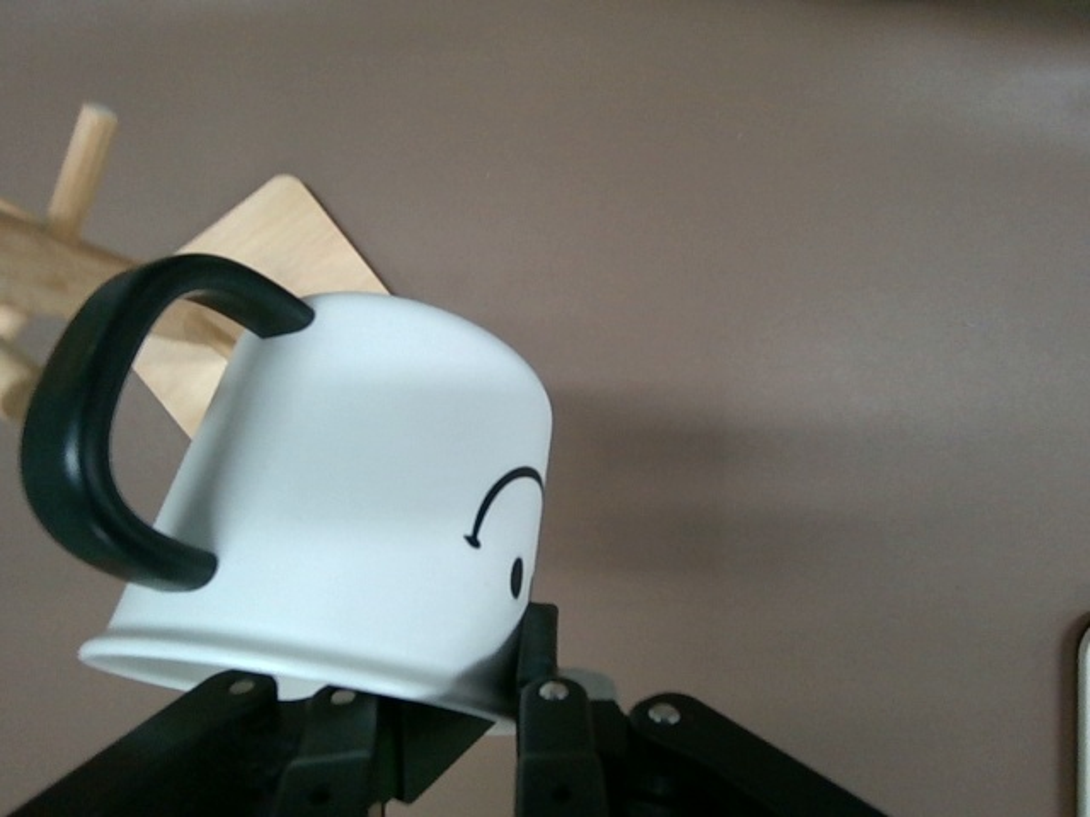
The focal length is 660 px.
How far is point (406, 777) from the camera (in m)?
0.089
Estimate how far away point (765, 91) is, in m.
0.459
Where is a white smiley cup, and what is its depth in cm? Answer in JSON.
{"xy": [343, 537], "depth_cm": 11.7}
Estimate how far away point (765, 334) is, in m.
0.462
